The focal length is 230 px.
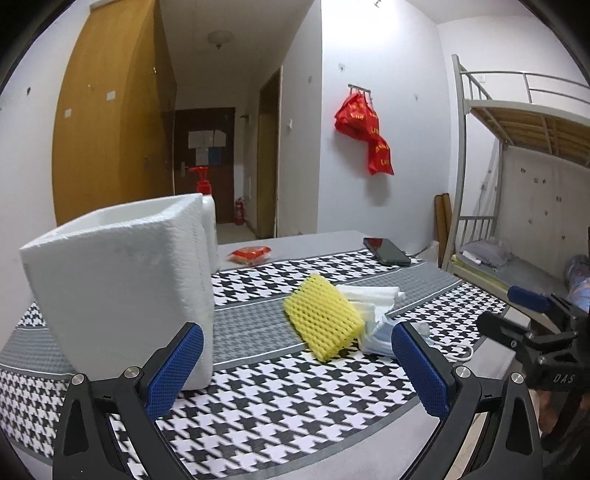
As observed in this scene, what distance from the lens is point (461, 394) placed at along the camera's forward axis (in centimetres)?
5.0

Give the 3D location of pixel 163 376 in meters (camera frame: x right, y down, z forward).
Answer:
(-0.051, 0.045, 0.067)

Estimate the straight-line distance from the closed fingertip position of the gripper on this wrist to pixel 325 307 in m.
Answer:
0.138

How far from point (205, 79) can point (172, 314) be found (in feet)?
13.830

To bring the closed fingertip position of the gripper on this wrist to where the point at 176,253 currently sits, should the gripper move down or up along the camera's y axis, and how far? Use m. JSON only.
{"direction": "up", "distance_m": 0.037}

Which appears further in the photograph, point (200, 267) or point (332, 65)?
point (332, 65)

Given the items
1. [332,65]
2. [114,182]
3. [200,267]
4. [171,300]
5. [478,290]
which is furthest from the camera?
[332,65]

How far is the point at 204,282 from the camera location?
9.28 inches

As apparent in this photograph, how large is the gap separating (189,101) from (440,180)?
12.603 feet

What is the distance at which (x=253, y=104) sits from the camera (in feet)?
8.892

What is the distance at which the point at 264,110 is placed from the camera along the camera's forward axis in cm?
240.9

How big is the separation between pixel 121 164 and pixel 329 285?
58.42 inches

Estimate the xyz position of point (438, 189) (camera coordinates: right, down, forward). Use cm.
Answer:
(144.8, -69.4, 192.3)

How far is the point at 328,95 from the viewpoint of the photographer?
1.213 metres

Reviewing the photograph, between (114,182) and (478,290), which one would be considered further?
(114,182)

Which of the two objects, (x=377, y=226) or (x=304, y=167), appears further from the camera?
(x=377, y=226)

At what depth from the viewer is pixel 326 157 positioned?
1.377 m

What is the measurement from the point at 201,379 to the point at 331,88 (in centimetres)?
164.0

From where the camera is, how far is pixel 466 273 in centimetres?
114.1

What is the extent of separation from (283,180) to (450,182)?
1.789 metres

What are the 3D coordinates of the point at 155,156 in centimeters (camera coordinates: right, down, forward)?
(-152.1, -107.9, 191.4)

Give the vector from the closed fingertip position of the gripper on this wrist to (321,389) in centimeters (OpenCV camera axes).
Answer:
(2.4, 9.3, 6.3)

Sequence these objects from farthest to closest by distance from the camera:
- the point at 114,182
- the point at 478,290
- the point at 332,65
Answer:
1. the point at 332,65
2. the point at 114,182
3. the point at 478,290

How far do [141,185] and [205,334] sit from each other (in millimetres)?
1877

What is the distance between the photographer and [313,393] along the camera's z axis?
0.621ft

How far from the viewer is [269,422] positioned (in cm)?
15.6

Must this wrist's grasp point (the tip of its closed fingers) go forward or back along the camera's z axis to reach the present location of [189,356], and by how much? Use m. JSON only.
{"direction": "back", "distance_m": 0.040}
